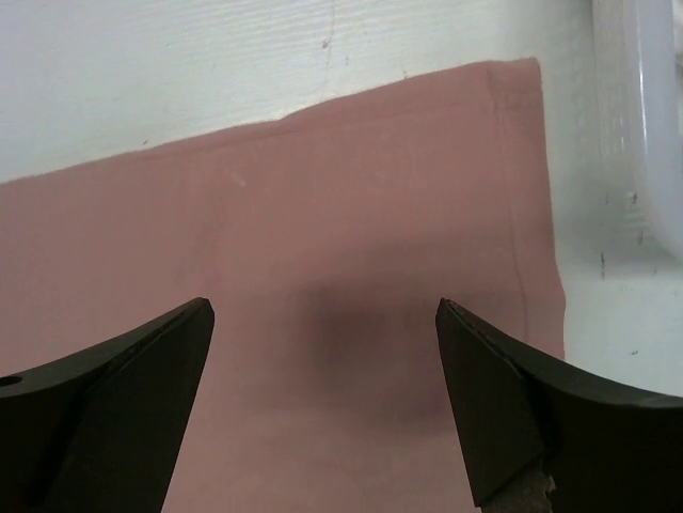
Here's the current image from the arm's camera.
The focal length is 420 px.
camera depth of point (179, 254) (centimeters): 26
camera depth of point (651, 436) (centimeters): 5
camera depth of point (275, 479) (centimeters): 27
